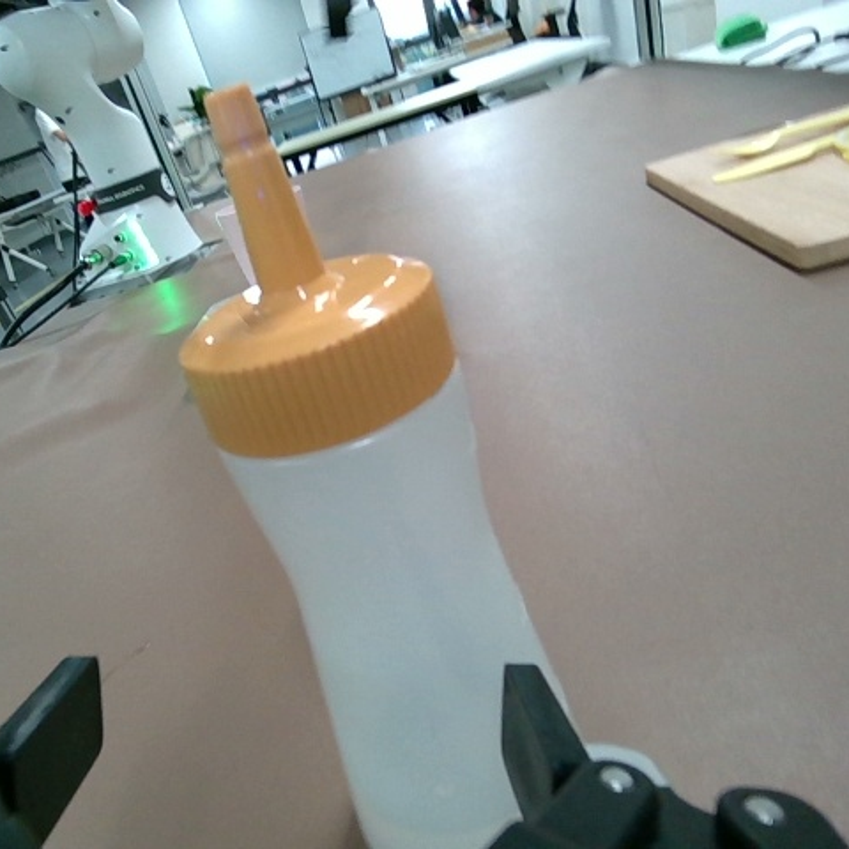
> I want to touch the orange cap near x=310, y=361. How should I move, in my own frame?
0.3 centimeters right, 7.6 centimeters up and 4.2 centimeters back
